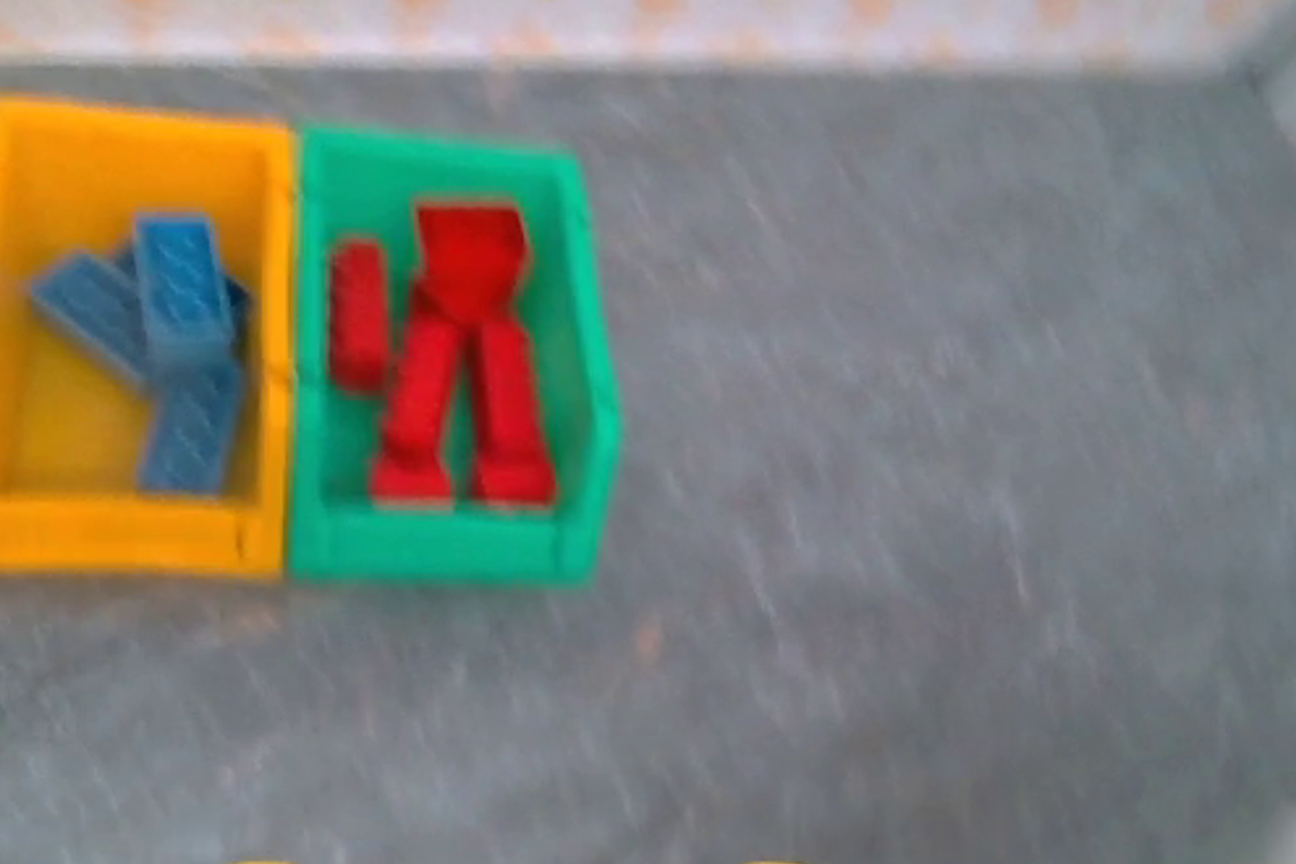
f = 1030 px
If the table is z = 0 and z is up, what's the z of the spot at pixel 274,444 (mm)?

71 mm.

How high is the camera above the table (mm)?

401 mm.

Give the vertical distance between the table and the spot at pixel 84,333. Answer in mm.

27 mm.

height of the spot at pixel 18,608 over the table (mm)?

0 mm.

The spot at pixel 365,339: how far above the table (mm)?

35 mm.

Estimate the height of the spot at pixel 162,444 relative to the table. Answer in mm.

27 mm.

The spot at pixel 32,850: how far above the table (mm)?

0 mm.

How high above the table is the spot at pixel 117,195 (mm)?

42 mm.

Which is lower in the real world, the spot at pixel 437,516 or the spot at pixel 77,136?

The spot at pixel 437,516.

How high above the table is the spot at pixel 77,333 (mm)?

26 mm.

